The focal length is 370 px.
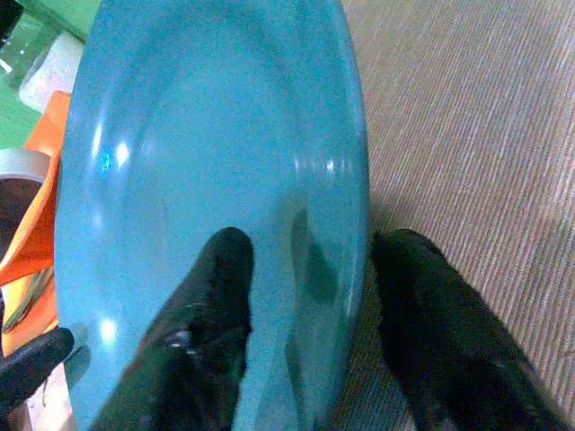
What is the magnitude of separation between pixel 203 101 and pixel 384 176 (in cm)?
8.1

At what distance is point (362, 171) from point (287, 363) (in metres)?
0.057

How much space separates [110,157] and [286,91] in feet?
0.500

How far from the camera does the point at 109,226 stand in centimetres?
21.9

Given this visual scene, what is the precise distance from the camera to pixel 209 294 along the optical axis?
6.9 centimetres

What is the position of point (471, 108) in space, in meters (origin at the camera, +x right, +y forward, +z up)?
(0.064, 0.125, 0.036)

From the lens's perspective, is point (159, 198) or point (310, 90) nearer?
point (310, 90)

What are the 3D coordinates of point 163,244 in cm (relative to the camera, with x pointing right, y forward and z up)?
(-6.0, 17.6, -1.6)

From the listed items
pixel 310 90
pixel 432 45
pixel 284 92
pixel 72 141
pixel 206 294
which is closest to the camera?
pixel 206 294

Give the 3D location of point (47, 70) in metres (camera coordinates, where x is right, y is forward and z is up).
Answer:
(-0.278, 0.419, 0.164)

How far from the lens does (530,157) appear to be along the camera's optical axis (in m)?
0.106

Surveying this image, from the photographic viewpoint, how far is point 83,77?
0.210 metres

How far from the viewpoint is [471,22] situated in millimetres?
141

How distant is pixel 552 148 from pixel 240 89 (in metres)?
0.102

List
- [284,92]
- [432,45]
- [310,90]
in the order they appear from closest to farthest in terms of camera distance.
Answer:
1. [310,90]
2. [284,92]
3. [432,45]

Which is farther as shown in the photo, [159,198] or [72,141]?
[72,141]

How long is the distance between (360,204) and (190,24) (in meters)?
0.123

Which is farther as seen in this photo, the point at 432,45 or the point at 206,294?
the point at 432,45

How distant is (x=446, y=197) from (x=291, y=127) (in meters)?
0.055

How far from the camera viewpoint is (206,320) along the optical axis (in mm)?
65

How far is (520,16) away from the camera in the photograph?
12.9 cm

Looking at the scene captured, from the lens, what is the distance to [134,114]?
205mm

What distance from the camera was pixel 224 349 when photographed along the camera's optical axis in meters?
0.067
